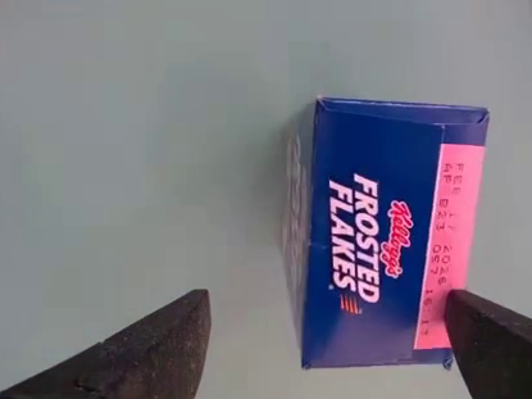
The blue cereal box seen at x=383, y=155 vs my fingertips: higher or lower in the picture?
Higher.
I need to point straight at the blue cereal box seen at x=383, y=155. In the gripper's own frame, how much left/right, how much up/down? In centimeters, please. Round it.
Right 1 cm, then up 4 cm.
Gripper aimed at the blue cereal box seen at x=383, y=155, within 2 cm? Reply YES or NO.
NO
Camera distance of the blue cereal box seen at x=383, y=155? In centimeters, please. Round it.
Roughly 10 cm.
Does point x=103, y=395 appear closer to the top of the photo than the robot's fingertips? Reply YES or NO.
NO.
